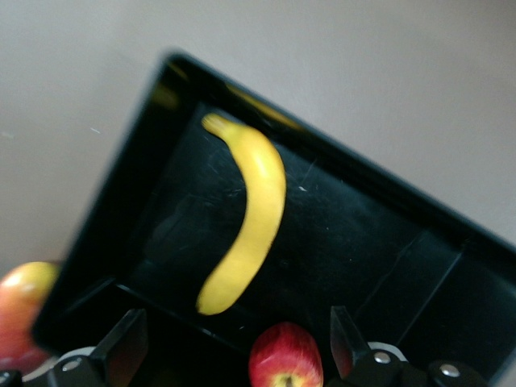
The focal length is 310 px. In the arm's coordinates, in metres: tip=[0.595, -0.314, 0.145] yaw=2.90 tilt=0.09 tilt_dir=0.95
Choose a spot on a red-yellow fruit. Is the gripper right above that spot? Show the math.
Red-yellow fruit: at (21, 310)
Where the gripper would land: (253, 245)
Error right in the image ~ -0.214 m
Error up in the image ~ -0.059 m
Image right, in the arm's axes = (cos(yaw), sin(yaw)) = (cos(2.90), sin(2.90)) = (-0.971, 0.239)
Image up, in the arm's axes = (-sin(yaw), cos(yaw)) = (-0.239, -0.971)
Move = error right * image right + error up * image up = -0.214 * (-0.971, 0.239) + (-0.059) * (-0.239, -0.971) = (0.222, 0.006) m
Goal = tip + move = (0.595, -0.314) + (0.222, 0.006) = (0.817, -0.308) m
Distance to move = sqrt(0.222**2 + 0.006**2) = 0.222 m
Lined up (within 0.02 m)? 0.222 >= 0.02, so no
